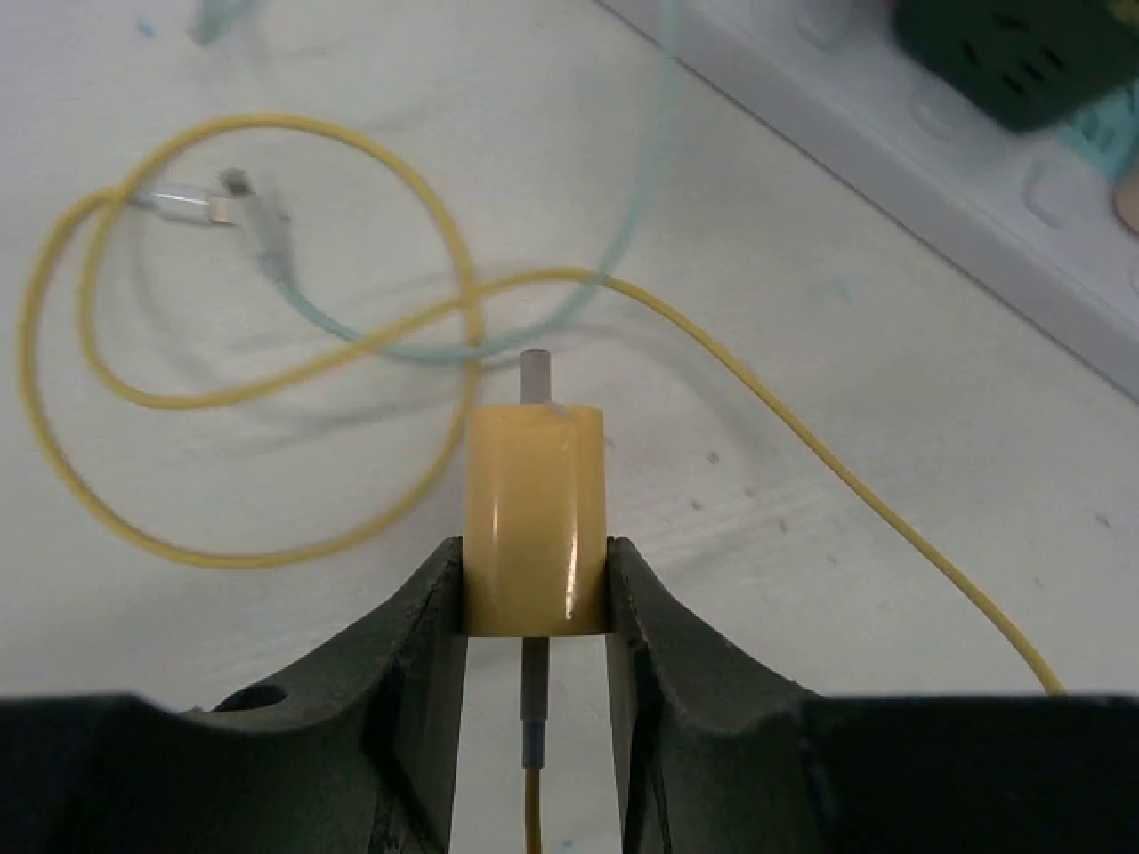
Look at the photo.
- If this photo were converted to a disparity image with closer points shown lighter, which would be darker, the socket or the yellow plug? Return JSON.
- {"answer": "the socket"}
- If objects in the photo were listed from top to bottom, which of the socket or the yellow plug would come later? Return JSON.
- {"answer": "the yellow plug"}
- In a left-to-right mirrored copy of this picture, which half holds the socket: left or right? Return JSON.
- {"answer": "left"}
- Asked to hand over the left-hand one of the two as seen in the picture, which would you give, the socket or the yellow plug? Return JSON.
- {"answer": "the yellow plug"}
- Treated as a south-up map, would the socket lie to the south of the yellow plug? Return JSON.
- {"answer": "yes"}
